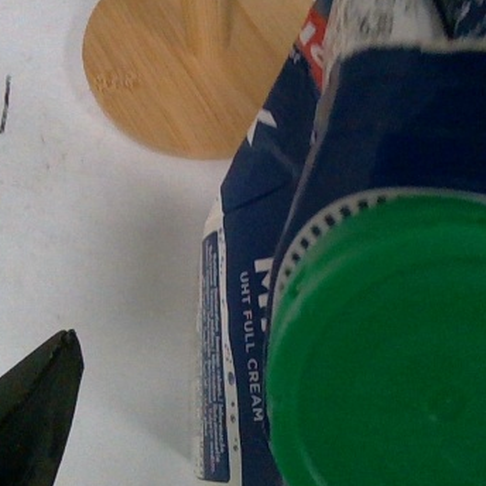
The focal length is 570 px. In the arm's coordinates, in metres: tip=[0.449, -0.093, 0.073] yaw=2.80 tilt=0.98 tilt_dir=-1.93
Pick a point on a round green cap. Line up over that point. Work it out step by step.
Round green cap: at (449, 389)
Going straight down, the gripper lands at: (252, 427)
Error right in the image ≈ 0.007 m
Error up in the image ≈ -0.018 m, after correcting for the viewing angle (in raw pixels, the point is above the landing spot)
Image right, in the arm's axes = (cos(yaw), sin(yaw)) = (cos(2.80), sin(2.80)) = (-0.942, 0.335)
Image up, in the arm's axes = (-sin(yaw), cos(yaw)) = (-0.335, -0.942)
Move = error right × image right + error up × image up = 0.007 × (-0.942, 0.335) + (-0.018) × (-0.335, -0.942) = (-0.001, 0.019) m
New position = tip + move = (0.449, -0.093) + (-0.001, 0.019) = (0.448, -0.074) m
Distance to move = √((-0.001)² + 0.019²) = 0.019 m
Lined up to begin with (within 0.02 m)? 0.019 < 0.02, so yes
